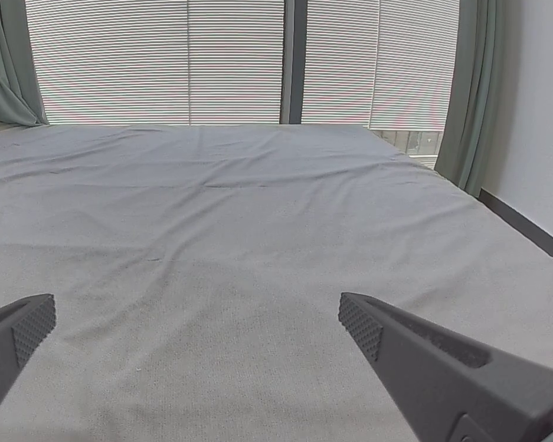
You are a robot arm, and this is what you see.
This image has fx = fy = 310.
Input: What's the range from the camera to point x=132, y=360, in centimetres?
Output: Point x=132, y=360 sits about 35.5 centimetres away.
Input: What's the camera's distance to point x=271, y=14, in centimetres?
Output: It's 129.3 centimetres away.
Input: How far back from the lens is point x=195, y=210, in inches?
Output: Somewhere near 26.9 inches.
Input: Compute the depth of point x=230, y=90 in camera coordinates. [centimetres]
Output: Point x=230, y=90 sits about 142.8 centimetres away.
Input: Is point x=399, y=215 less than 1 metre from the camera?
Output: yes
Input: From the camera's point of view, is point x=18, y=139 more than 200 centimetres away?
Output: no
